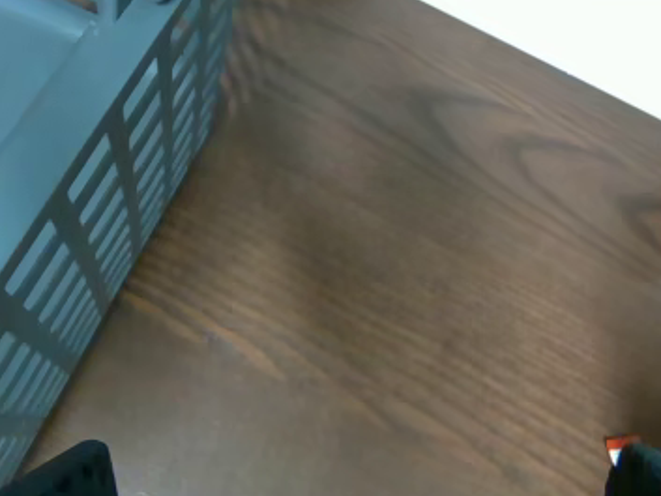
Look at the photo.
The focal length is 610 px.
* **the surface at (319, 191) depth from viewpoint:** 46.3 centimeters.
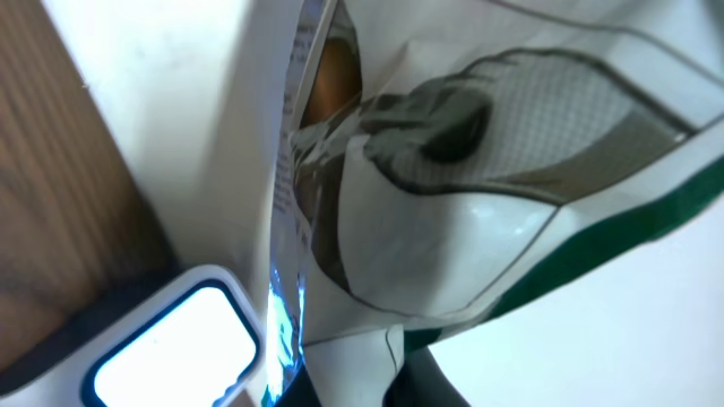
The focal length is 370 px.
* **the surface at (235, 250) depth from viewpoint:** 26.9 centimeters.
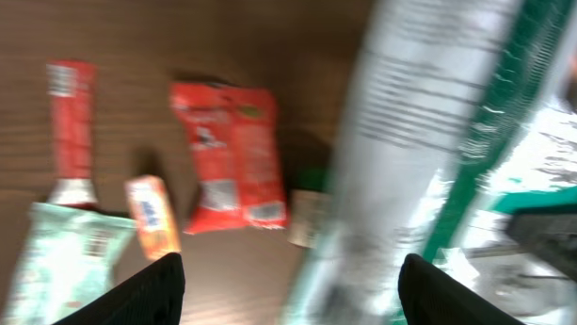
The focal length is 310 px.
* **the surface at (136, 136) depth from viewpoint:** 32.6 centimeters.
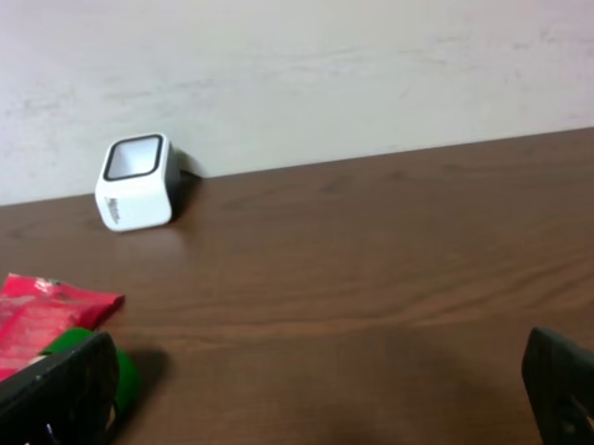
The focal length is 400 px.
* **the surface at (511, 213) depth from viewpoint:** 41.4 centimeters.
